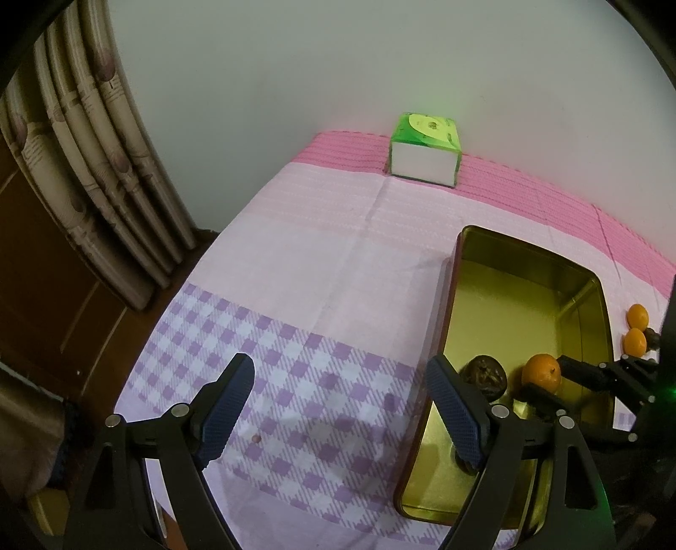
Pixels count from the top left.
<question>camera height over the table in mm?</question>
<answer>199</answer>
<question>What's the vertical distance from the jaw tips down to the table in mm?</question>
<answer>72</answer>
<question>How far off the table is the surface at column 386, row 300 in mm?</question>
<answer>0</answer>
